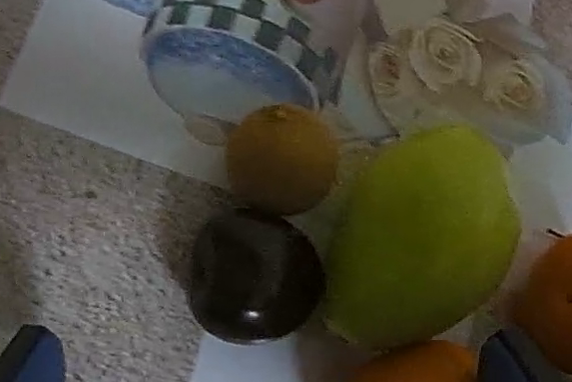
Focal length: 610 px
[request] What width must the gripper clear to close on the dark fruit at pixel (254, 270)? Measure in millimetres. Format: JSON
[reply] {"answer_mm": 29}
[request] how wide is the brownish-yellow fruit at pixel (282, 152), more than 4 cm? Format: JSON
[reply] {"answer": false}
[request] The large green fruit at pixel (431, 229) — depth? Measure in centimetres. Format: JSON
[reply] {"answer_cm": 12.1}
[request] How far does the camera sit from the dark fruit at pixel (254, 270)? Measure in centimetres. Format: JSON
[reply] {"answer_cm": 12.2}
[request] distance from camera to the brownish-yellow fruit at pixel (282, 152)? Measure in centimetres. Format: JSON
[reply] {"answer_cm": 13.1}
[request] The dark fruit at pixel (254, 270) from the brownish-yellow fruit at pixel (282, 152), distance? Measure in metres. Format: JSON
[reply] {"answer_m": 0.026}
